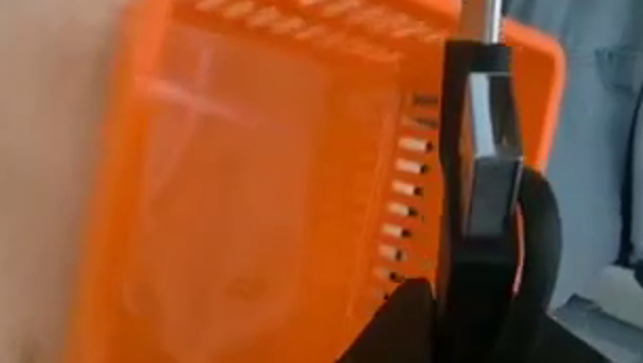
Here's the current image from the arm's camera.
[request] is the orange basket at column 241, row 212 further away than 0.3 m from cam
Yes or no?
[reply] no
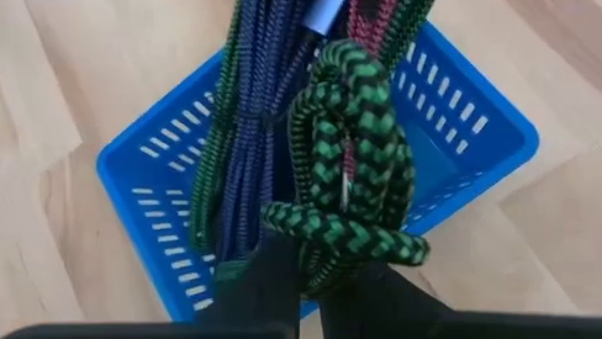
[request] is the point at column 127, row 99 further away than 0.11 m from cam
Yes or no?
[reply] yes
